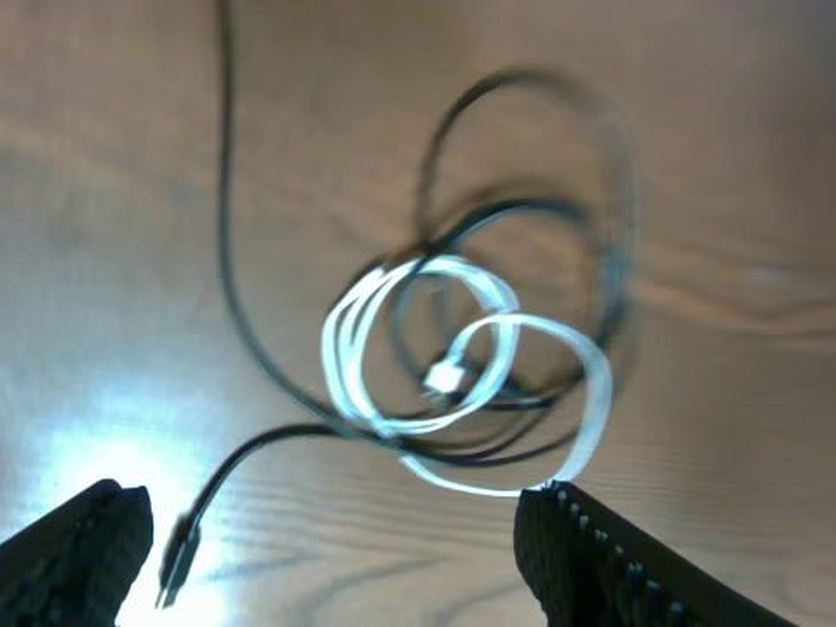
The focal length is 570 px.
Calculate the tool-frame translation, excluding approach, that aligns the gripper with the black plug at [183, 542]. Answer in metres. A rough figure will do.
left 0.08 m / down 0.17 m
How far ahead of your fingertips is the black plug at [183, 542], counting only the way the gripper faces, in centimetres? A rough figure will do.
15 cm
